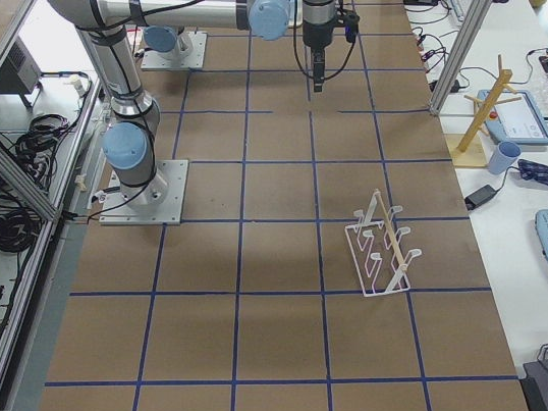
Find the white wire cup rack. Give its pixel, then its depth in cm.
(375, 238), 114.5 cm
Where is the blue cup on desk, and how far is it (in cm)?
(506, 152), 130.6 cm
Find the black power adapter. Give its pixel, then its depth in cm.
(479, 197), 128.4 cm
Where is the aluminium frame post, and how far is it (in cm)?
(475, 20), 110.1 cm
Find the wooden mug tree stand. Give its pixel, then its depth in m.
(468, 148), 1.391 m
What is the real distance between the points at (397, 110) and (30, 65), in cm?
219.7
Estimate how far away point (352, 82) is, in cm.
150.5
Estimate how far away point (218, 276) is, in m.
1.089
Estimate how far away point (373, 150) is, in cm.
131.8
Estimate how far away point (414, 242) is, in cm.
114.0
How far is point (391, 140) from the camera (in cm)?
134.7
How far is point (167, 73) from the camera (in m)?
1.530
